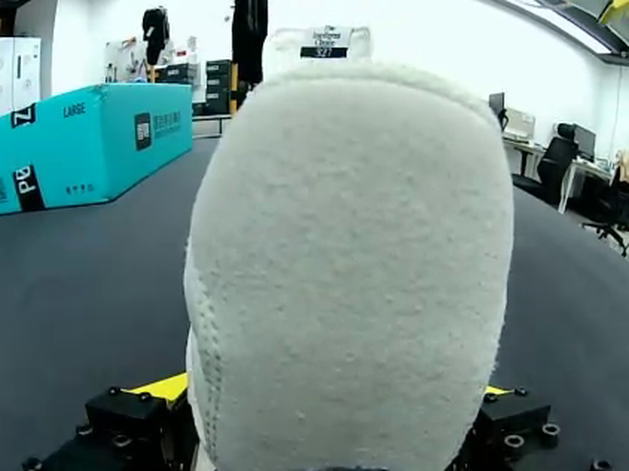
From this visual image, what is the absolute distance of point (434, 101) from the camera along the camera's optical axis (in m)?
0.047

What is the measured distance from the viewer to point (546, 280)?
0.726 feet

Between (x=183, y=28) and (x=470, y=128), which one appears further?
(x=183, y=28)

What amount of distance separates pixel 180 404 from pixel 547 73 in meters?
4.490

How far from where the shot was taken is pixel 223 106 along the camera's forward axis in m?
2.474

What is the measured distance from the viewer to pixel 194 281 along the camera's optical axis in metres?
0.053

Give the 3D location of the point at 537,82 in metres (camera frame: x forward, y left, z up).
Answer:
(2.791, -2.700, 1.943)

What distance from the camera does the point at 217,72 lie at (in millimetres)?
2381

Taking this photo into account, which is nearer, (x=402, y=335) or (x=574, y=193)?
(x=402, y=335)

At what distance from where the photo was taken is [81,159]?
1.032ft

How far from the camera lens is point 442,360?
47mm

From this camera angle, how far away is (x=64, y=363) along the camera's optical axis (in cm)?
11.9

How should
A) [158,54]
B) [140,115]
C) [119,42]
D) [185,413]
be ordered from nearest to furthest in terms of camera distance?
[185,413], [140,115], [158,54], [119,42]

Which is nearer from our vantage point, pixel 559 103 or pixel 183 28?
pixel 183 28

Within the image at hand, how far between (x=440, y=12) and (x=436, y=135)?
3712 millimetres

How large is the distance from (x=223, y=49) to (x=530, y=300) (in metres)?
3.260

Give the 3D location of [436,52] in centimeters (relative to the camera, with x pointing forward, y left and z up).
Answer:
(273.5, -126.5, 195.7)

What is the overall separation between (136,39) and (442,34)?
325.9 cm

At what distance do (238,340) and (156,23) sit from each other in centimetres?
288.8

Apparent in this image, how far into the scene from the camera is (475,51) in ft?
8.882

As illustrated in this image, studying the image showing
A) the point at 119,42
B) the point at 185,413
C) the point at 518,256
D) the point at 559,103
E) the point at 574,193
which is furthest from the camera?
the point at 574,193

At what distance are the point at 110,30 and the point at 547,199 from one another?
494.7 centimetres

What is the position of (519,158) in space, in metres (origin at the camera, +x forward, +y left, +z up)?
(3.044, -2.393, 0.952)
